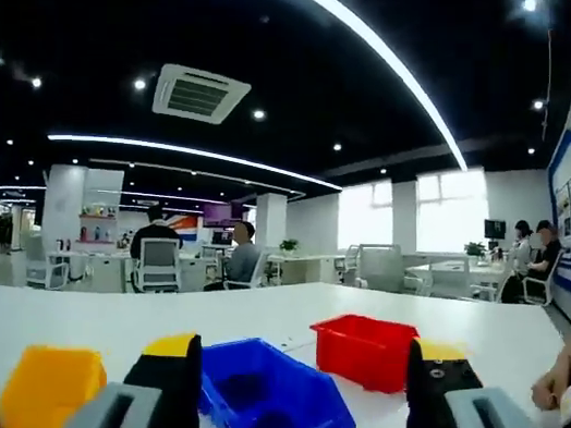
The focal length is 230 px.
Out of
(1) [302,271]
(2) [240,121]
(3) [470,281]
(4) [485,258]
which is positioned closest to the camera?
(3) [470,281]

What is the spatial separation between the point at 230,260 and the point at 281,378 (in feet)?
7.732

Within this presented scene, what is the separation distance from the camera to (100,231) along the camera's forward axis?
2.714 metres

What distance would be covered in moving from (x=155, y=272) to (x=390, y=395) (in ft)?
8.133

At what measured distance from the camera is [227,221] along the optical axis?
3271 millimetres

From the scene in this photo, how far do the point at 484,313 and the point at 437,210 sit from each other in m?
4.319

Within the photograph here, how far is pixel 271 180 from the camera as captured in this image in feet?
18.371

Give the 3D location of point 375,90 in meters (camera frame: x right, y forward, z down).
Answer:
(1.098, 2.451, -1.584)

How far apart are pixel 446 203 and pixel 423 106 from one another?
266.8 cm

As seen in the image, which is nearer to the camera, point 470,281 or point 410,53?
point 470,281

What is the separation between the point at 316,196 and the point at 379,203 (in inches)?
70.84

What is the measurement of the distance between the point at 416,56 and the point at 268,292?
2.561 metres

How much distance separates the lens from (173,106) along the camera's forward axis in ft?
7.259

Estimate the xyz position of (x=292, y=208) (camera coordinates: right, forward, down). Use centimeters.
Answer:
(19.9, 647.4, -15.1)

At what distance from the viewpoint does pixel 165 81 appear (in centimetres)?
176.5

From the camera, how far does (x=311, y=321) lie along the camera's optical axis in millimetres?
571

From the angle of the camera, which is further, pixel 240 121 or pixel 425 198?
pixel 425 198

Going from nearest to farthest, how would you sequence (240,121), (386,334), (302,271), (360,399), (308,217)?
1. (360,399)
2. (386,334)
3. (240,121)
4. (302,271)
5. (308,217)

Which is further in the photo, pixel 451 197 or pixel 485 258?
pixel 451 197

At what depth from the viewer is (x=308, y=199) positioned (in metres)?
6.387

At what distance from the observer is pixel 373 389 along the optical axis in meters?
0.238

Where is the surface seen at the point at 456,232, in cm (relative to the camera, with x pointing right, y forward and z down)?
(335.0, 362.5, 28.6)

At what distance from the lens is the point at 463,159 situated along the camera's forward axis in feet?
10.392
